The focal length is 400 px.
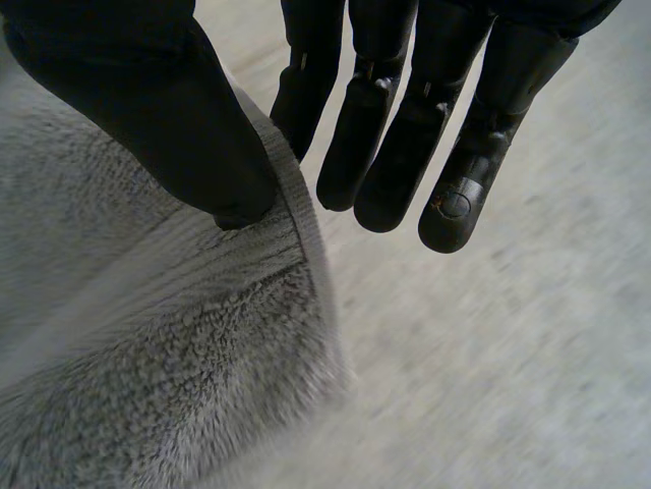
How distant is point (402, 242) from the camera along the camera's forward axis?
603mm

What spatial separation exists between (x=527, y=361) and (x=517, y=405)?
6.9 centimetres

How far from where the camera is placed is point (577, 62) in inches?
30.46

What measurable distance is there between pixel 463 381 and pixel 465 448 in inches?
3.53

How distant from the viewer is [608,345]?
65.0 centimetres

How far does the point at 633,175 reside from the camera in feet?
2.43

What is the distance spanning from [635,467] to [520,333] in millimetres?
268

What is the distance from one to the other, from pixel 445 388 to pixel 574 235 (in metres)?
0.36

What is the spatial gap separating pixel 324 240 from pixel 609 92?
25.87 inches

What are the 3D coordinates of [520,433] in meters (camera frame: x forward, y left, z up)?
(0.581, -0.290, -0.281)

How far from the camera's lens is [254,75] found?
1.988ft

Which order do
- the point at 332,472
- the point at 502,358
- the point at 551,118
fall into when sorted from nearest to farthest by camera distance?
1. the point at 332,472
2. the point at 502,358
3. the point at 551,118

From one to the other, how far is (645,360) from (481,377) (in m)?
0.31

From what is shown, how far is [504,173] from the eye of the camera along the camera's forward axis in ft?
2.22

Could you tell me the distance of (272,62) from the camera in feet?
2.03

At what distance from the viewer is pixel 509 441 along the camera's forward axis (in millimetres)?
574

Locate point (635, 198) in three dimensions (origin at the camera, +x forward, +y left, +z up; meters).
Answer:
(0.731, -0.577, 0.079)

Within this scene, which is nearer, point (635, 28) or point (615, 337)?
point (615, 337)

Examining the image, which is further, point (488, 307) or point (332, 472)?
point (488, 307)

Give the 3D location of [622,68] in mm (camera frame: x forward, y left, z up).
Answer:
(793, -599, 344)

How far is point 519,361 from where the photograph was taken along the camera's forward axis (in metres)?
0.61

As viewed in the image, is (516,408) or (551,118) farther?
(551,118)

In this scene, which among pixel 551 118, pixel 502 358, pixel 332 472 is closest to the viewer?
pixel 332 472
